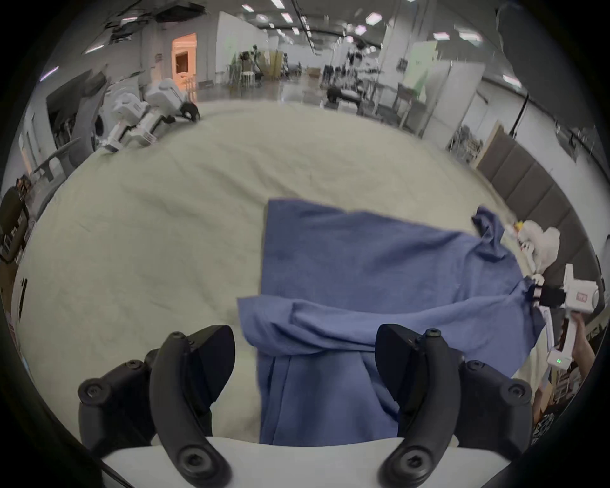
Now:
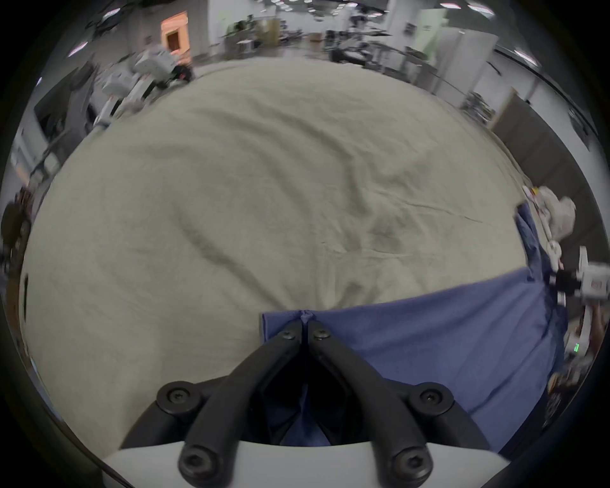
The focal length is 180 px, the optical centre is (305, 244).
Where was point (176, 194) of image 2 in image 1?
[190, 262]
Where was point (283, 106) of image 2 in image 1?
[281, 173]
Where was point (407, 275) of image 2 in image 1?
hidden
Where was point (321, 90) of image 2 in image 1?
[316, 151]
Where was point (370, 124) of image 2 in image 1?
[358, 193]
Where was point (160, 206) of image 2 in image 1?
[176, 271]
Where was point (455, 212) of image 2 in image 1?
[427, 275]
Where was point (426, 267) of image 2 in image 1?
hidden
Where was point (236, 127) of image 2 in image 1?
[240, 196]
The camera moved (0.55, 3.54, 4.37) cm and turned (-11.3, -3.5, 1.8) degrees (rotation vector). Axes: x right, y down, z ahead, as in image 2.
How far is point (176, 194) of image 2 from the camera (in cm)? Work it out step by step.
Match in image 1: (190, 262)
Lens distortion: too large to triangulate
Estimated depth ~ 13.7 cm
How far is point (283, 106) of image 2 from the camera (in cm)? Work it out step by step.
Match in image 1: (281, 173)
Lens distortion: too large to triangulate
Estimated depth ~ 22.1 cm
